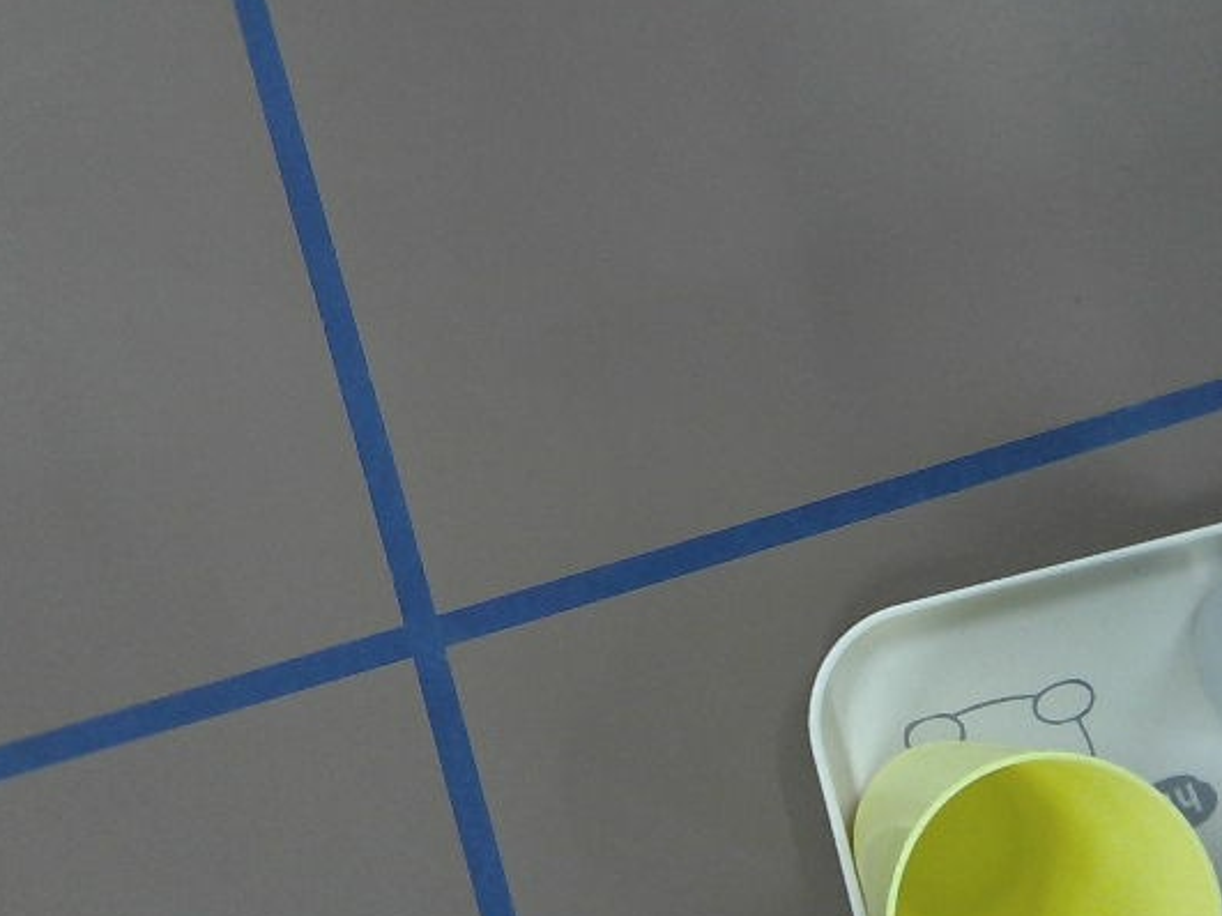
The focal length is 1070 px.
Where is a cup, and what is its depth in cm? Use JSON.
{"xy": [1027, 868], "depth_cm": 31.5}
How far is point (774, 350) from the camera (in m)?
0.339
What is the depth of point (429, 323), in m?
0.336
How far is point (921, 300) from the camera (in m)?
0.343
